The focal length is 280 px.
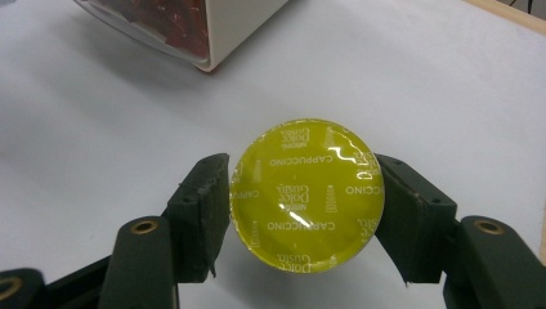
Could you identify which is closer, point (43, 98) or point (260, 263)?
point (260, 263)

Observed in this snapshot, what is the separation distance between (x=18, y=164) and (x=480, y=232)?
197mm

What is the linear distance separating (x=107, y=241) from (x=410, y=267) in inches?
5.06

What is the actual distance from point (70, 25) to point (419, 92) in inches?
10.02

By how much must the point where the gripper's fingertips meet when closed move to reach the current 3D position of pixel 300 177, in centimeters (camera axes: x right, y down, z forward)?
(0.0, 0.1, -2.5)

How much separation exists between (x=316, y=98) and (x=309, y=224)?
121mm

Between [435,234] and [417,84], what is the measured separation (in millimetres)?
169

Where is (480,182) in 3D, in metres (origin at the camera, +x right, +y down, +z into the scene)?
(0.129, 0.017, 0.172)

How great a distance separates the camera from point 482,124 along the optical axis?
0.641ft

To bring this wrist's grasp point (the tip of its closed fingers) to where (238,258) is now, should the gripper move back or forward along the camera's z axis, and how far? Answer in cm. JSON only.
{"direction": "forward", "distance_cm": 2.2}

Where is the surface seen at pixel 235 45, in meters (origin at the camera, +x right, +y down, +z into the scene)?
(-0.023, -0.067, 0.174)

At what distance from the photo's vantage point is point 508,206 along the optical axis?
0.166 m

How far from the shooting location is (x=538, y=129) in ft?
0.654

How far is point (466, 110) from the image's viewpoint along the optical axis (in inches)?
7.89

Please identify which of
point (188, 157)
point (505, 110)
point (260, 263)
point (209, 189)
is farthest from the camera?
point (505, 110)

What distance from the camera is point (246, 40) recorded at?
20.8cm

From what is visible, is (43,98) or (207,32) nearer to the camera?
(207,32)

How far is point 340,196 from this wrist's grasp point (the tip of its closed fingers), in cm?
3.1

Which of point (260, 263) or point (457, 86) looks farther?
point (457, 86)

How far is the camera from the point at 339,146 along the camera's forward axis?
0.087m

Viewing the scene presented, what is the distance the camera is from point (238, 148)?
163mm

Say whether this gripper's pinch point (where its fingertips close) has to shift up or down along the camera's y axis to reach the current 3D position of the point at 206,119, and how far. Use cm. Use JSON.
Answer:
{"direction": "up", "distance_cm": 2.8}

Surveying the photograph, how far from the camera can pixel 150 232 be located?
0.063 m

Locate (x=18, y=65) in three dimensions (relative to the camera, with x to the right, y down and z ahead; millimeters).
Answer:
(-159, -56, 175)

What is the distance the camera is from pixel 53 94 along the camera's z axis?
167mm

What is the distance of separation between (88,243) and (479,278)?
0.486ft

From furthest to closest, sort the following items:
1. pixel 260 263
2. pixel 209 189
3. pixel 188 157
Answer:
pixel 188 157
pixel 260 263
pixel 209 189
